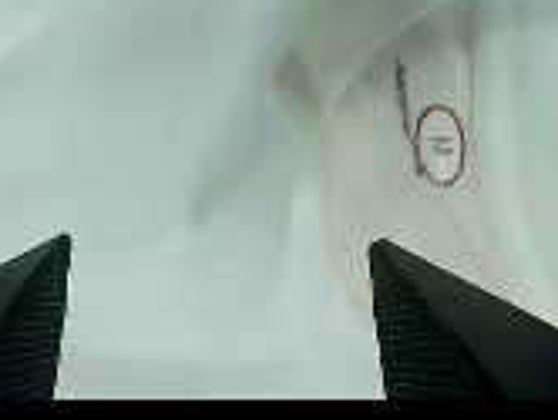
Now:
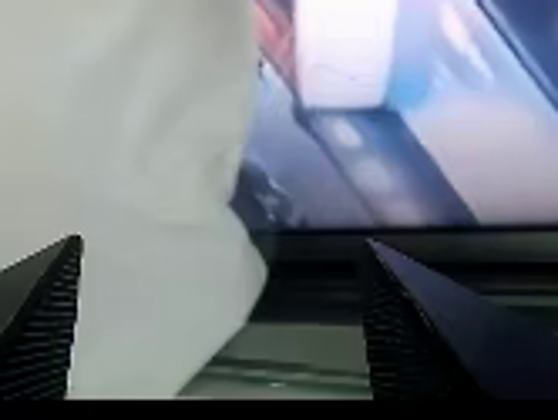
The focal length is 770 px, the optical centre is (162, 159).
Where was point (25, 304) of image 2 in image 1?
on the gripper
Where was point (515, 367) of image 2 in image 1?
on the gripper
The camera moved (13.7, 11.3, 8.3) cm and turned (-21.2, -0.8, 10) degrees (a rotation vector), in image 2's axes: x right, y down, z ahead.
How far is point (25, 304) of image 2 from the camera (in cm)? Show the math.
Match in image 1: it moves with the camera, so can't triangulate
Estimated depth ≈ 14.3 cm
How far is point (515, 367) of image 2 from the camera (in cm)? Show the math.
Match in image 1: it moves with the camera, so can't triangulate
Estimated depth ≈ 11.5 cm
